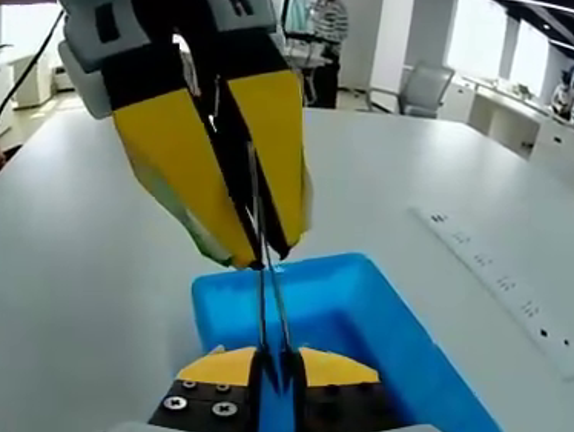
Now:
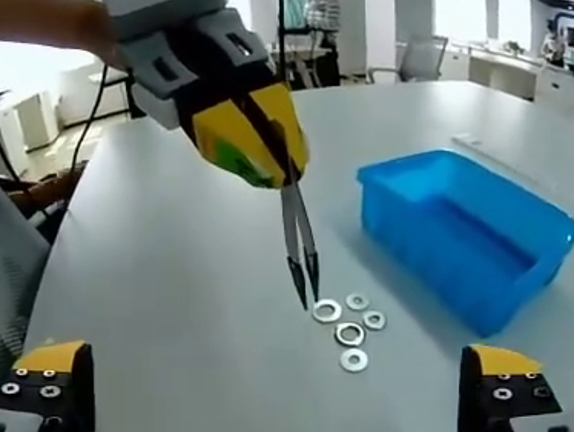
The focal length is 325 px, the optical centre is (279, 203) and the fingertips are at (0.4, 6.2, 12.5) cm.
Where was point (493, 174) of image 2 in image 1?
[409, 310]
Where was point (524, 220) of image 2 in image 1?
[435, 394]
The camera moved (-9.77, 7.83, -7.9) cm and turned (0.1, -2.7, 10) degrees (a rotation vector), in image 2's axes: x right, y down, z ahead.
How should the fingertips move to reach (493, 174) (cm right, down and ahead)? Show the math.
Match in image 1: (409, 310)
Lens distortion: too large to triangulate
Estimated depth ~ 24.9 cm
Right of the camera ~ 19.5 cm
Down from the camera ~ -2.7 cm
From the fingertips = (right, down, depth) - fingertips = (19.5, -2.7, 24.9) - (0.4, 6.2, 12.5) = (19.1, -8.9, 12.4) cm
If I closed now, would that point be between the fingertips? no
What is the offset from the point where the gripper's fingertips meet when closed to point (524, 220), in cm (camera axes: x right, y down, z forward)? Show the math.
Match in image 1: (435, 394)
Lens distortion: too large to triangulate
Estimated depth ~ 22.1 cm
Right of the camera ~ 21.0 cm
Down from the camera ~ 1.4 cm
From the fingertips = (right, down, depth) - fingertips = (21.0, 1.4, 22.1) - (0.4, 6.2, 12.5) = (20.6, -4.8, 9.6) cm
If I closed now, would that point be between the fingertips? no
